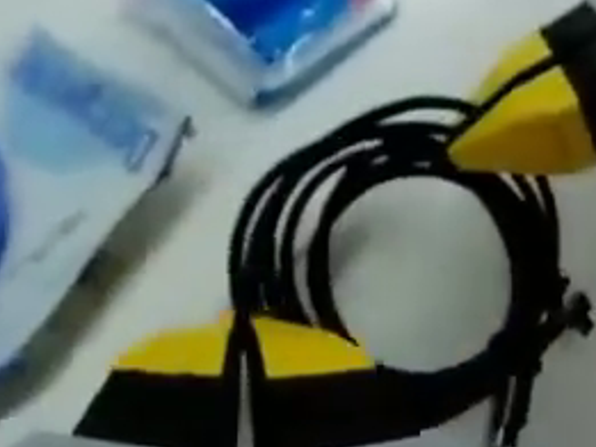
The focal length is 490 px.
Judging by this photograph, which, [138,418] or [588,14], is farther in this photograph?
[588,14]

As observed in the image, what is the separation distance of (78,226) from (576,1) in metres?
0.42

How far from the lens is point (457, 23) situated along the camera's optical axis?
271 mm

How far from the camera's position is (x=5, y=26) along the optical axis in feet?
0.65

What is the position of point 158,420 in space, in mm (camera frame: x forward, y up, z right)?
(72, -33, -21)

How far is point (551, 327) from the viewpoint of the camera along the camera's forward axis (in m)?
0.16

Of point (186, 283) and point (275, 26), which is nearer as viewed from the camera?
point (186, 283)

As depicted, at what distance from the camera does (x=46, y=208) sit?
0.475 ft

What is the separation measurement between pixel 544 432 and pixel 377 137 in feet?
0.41

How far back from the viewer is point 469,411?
0.15m

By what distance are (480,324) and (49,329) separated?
0.15 m

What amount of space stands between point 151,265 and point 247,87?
87 mm

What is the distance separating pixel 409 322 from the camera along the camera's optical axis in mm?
163

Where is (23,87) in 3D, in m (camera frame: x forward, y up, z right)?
(0.166, 0.051, -0.109)

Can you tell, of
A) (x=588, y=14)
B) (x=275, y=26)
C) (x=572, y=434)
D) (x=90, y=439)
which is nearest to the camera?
(x=90, y=439)

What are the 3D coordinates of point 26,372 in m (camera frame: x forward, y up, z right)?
(0.127, -0.050, -0.079)

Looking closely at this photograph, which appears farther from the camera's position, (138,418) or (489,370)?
(489,370)

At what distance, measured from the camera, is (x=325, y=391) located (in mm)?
83

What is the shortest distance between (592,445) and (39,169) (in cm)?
22.9

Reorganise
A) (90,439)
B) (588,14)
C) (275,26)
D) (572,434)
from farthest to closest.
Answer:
(275,26) → (572,434) → (588,14) → (90,439)

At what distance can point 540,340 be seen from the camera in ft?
0.50

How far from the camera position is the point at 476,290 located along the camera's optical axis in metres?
0.17

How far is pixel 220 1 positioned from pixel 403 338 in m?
0.16
